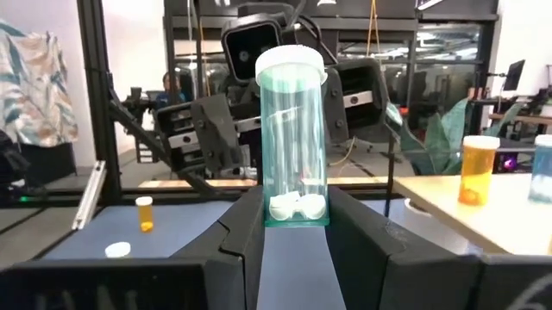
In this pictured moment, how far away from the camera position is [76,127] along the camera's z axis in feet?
11.871

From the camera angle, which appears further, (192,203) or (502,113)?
(502,113)

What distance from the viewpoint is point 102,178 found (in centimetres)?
60.0

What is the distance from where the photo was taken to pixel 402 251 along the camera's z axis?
0.061 metres

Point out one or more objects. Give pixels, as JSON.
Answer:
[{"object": "clear teal-tinted bottle", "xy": [293, 137]}]

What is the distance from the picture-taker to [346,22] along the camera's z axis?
413.4 cm

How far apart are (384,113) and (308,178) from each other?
0.542 ft

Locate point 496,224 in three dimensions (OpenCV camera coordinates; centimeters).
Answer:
(17.9, 5.8, 22.3)

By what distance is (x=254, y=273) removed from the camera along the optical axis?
73mm

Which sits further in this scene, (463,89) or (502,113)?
(463,89)

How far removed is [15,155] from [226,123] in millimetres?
731

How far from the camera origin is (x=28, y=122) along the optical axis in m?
3.107

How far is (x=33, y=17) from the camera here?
327.9cm

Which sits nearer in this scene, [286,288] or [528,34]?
[286,288]

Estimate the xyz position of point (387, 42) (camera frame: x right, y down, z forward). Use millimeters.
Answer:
(1720, -1660, 4199)

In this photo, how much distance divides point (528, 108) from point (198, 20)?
160.52 inches

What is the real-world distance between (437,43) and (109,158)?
4.873 metres

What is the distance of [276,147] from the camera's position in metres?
0.093
